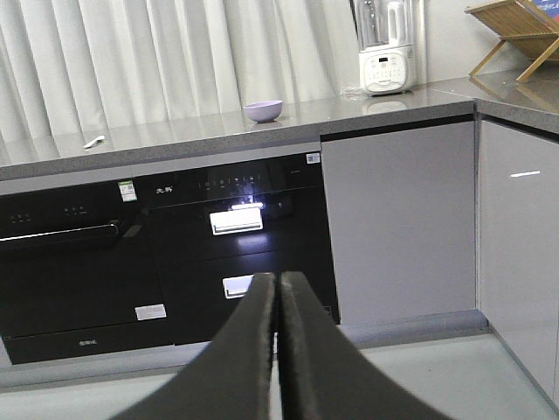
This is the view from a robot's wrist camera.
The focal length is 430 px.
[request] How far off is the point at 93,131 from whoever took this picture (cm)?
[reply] 186.2cm
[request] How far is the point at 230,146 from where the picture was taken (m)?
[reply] 1.301m
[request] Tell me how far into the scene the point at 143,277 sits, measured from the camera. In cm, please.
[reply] 146.8cm
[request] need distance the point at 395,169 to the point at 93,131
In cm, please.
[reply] 127.1cm
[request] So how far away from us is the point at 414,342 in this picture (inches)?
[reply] 60.6in
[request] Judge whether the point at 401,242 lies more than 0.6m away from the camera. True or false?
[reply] true
